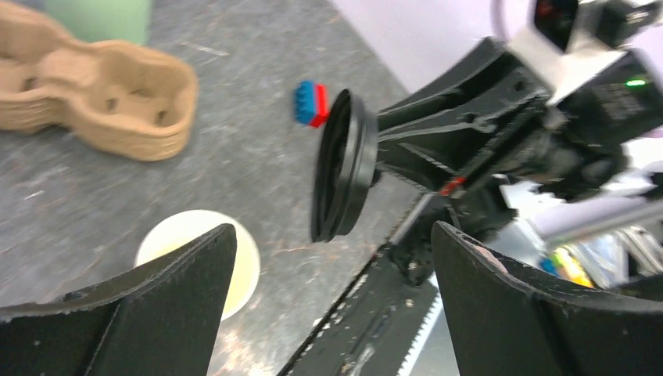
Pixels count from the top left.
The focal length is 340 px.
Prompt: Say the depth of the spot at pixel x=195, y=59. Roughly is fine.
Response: 48 centimetres

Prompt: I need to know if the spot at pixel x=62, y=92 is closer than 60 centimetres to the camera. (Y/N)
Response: Y

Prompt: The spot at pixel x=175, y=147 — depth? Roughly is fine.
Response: 34 centimetres

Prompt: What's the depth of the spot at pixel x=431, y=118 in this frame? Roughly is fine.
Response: 22 centimetres

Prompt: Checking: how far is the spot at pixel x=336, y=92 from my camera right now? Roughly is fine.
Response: 61 centimetres

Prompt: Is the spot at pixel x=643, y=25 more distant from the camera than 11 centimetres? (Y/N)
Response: Y

